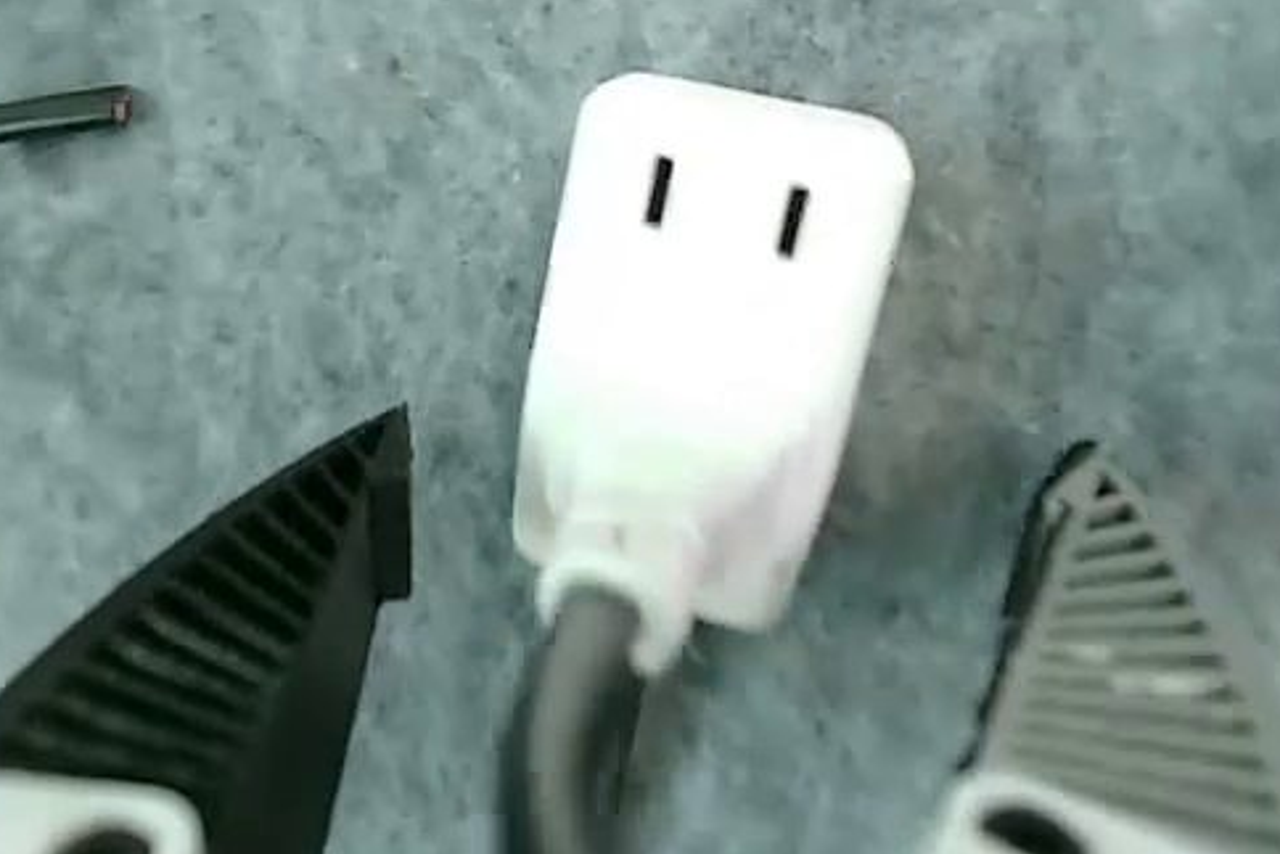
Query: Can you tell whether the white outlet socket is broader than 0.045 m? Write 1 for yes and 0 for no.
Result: 0
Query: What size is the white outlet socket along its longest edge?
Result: 0.056 m
